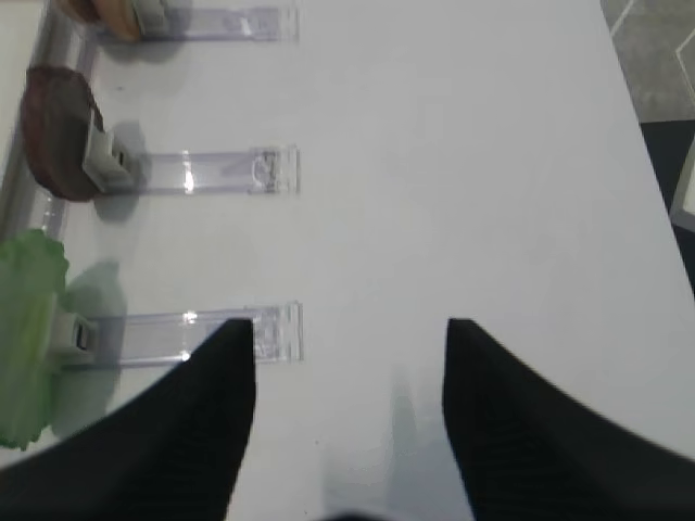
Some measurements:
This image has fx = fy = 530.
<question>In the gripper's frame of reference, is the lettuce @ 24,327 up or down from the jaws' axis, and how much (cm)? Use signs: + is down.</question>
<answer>7.7</answer>
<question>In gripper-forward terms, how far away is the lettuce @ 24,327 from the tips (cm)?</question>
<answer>14.3</answer>
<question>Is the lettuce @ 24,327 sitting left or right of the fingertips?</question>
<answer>left</answer>
